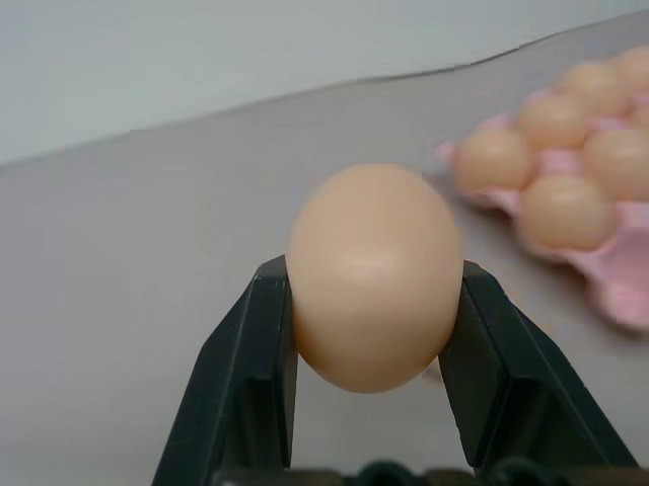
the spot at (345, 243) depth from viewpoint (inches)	2.9
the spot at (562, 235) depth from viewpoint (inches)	7.0
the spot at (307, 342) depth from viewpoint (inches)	3.1
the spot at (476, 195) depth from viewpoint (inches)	8.2
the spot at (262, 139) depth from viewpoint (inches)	10.4
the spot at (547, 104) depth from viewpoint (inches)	8.4
